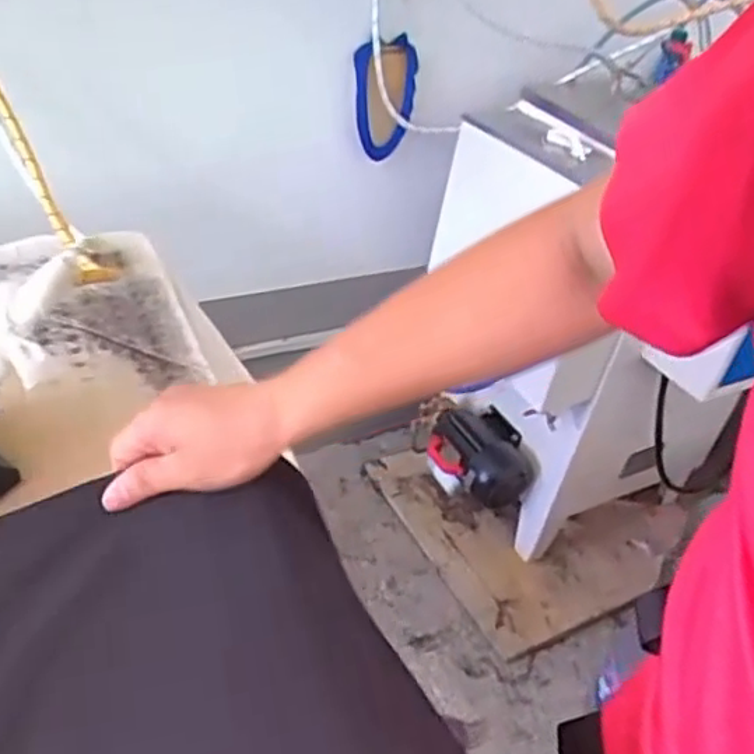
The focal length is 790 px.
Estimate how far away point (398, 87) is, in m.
1.369
